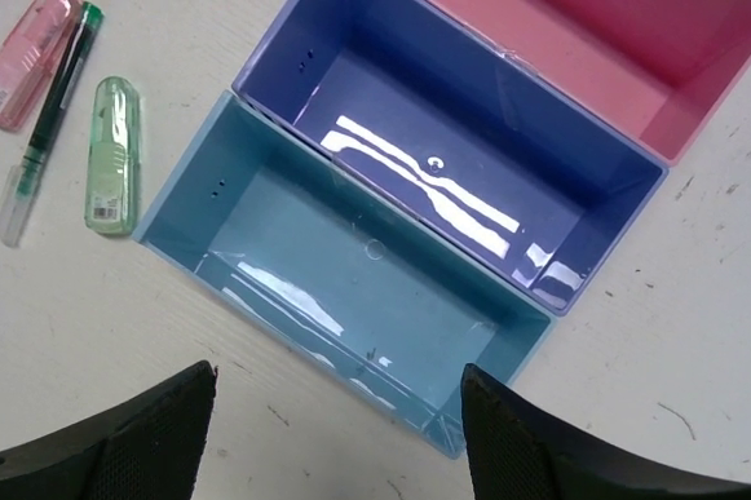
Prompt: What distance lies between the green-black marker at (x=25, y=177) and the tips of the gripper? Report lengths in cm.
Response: Approximately 24.2 cm

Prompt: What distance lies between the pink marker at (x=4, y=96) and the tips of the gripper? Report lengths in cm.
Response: Approximately 26.5 cm

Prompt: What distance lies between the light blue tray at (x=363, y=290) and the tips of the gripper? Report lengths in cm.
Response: Approximately 13.5 cm

